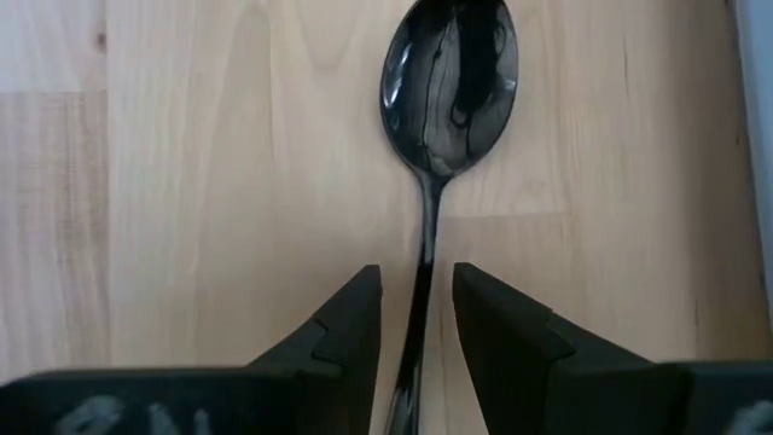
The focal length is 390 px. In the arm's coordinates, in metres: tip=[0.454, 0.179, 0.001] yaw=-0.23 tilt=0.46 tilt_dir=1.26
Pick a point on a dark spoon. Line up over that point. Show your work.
Dark spoon: at (449, 73)
Going straight down, the gripper lands at: (420, 280)
Error right in the picture ≈ 0.007 m
Error up in the picture ≈ 0.059 m
Picture right, in the arm's axes = (cos(yaw), sin(yaw)) = (cos(-0.23), sin(-0.23)) = (0.974, -0.228)
Picture up, in the arm's axes = (-sin(yaw), cos(yaw)) = (0.228, 0.974)
Move = error right * picture right + error up * picture up = 0.007 * (0.974, -0.228) + 0.059 * (0.228, 0.974) = (0.020, 0.056) m
Goal = tip + move = (0.454, 0.179) + (0.020, 0.056) = (0.474, 0.235) m
Length of the move = sqrt(0.020^2 + 0.056^2) = 0.059 m
Lined up before the move (within 0.02 m)? 0.059 >= 0.02, so no
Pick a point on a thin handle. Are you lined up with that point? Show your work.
Thin handle: at (425, 243)
Going straight down, the gripper lands at: (420, 280)
Error right in the picture ≈ 0.002 m
Error up in the picture ≈ 0.011 m
Picture right, in the arm's axes = (cos(yaw), sin(yaw)) = (cos(-0.23), sin(-0.23)) = (0.974, -0.228)
Picture up, in the arm's axes = (-sin(yaw), cos(yaw)) = (0.228, 0.974)
Move = error right * picture right + error up * picture up = 0.002 * (0.974, -0.228) + 0.011 * (0.228, 0.974) = (0.004, 0.010) m
Goal = tip + move = (0.454, 0.179) + (0.004, 0.010) = (0.458, 0.189) m
Length of the move = sqrt(0.004^2 + 0.010^2) = 0.011 m
Lined up (within 0.02 m)? 0.011 < 0.02, so yes
